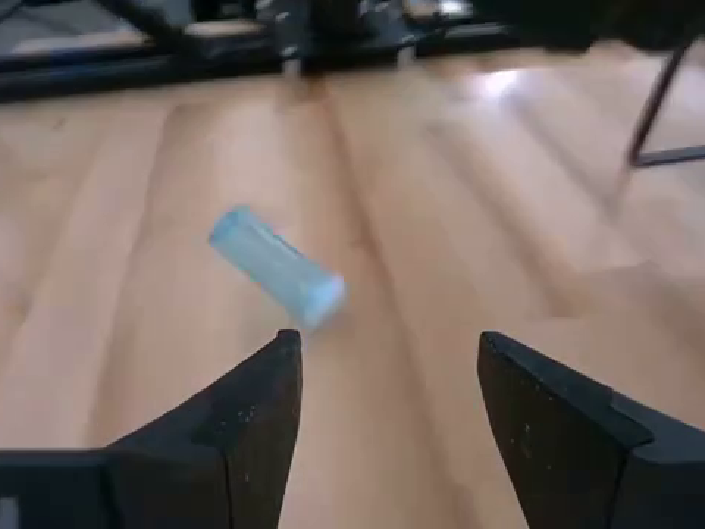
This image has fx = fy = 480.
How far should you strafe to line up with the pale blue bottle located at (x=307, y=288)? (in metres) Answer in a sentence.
The lateral move that lines the hand up with the pale blue bottle located at (x=307, y=288) is 0.032 metres left.

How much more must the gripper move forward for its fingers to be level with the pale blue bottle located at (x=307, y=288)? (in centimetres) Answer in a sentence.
In the gripper's forward direction, the gap from the tips to the pale blue bottle located at (x=307, y=288) measures 11.2 centimetres.

